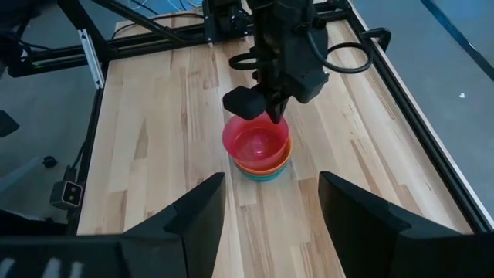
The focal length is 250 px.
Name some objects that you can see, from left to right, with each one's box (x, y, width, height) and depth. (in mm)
1. red plastic bowl: [222, 112, 67, 59], 466 mm
2. orange plastic bowl: [235, 137, 58, 38], 480 mm
3. teal plastic bowl: [235, 161, 54, 21], 503 mm

